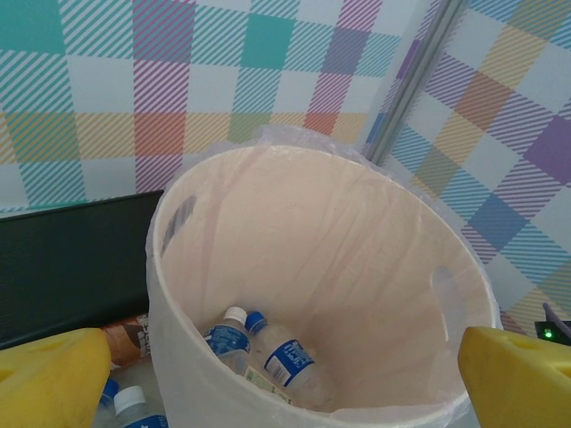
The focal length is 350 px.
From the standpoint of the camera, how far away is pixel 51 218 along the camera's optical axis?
0.497m

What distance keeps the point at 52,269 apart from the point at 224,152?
0.975 ft

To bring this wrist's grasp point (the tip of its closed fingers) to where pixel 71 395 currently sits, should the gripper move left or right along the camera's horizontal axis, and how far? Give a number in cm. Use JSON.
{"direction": "left", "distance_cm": 4.8}

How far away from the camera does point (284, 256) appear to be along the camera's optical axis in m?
0.452

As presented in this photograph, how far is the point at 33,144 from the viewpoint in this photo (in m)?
0.538

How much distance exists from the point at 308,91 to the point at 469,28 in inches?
13.72

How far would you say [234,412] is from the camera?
6.62 inches

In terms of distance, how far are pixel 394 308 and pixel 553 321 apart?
20.4cm

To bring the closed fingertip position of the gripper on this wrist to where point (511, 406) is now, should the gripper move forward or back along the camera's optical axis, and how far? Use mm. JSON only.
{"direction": "back", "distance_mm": 19}

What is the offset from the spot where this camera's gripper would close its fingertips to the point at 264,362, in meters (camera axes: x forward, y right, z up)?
(0.369, -0.022, -0.160)

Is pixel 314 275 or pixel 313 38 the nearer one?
pixel 314 275

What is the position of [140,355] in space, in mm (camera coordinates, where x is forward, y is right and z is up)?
(417, -168, -168)

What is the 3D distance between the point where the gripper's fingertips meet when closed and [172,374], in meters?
0.132

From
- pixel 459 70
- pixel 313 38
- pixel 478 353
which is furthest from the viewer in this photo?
pixel 459 70

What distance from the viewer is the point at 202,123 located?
65.3cm

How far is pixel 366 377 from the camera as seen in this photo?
40.2 centimetres

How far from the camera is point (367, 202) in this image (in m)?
0.379

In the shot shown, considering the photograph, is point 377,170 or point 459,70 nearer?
point 377,170

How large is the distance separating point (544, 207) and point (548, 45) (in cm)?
28.0

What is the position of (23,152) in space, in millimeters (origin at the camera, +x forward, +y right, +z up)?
(540, -400, 97)

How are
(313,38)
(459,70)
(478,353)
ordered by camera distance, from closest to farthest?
1. (478,353)
2. (313,38)
3. (459,70)

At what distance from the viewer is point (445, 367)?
10.09 inches

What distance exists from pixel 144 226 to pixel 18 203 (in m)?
0.250

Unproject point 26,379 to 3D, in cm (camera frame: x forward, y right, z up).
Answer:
(6.5, -4.8, -3.1)

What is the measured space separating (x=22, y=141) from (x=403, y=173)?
0.797 m

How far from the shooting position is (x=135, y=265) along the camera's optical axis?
18.80 inches
